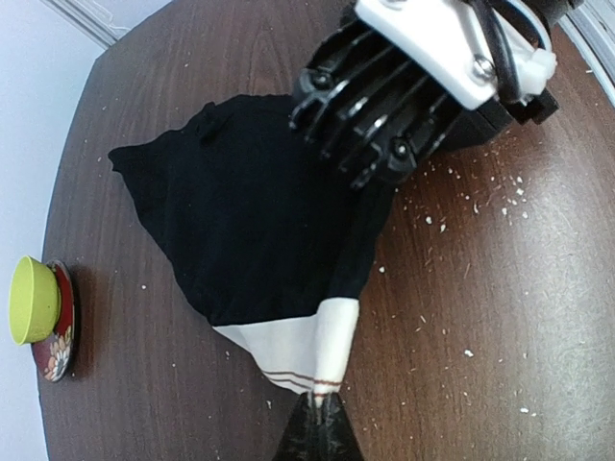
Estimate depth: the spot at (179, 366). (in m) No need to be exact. 0.23 meters.
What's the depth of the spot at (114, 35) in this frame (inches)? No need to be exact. 21 inches.
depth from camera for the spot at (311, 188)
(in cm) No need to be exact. 22 centimeters.
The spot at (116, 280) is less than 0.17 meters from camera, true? No.
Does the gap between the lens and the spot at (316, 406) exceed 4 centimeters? Yes.
